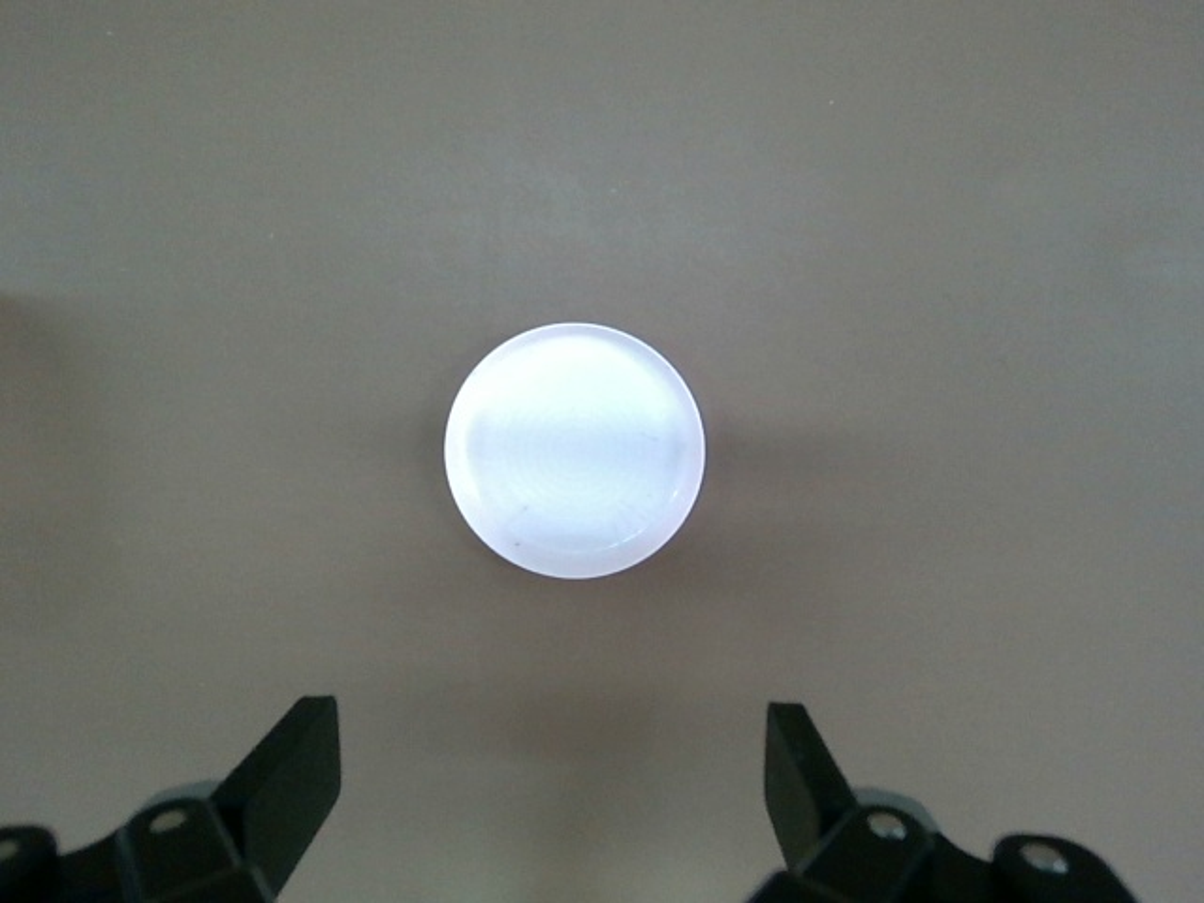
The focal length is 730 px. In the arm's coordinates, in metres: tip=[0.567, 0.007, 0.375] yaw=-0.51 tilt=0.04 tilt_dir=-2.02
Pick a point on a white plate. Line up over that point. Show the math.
White plate: at (574, 452)
Going straight down, the gripper lands at: (585, 455)
Gap right in the picture ~ -0.007 m
Gap up in the picture ~ 0.003 m
Picture right, in the arm's axes = (cos(yaw), sin(yaw)) = (cos(-0.51), sin(-0.51)) = (0.873, -0.488)
Picture up, in the arm's axes = (-sin(yaw), cos(yaw)) = (0.488, 0.873)
Move = gap right * picture right + gap up * picture up = -0.007 * (0.873, -0.488) + 0.003 * (0.488, 0.873) = (-0.005, 0.006) m
Target = tip + move = (0.567, 0.007) + (-0.005, 0.006) = (0.562, 0.013) m
Distance to move = sqrt((-0.005)**2 + 0.006**2) = 0.008 m
Lined up before moving (within 0.02 m)? 0.008 < 0.02, so yes
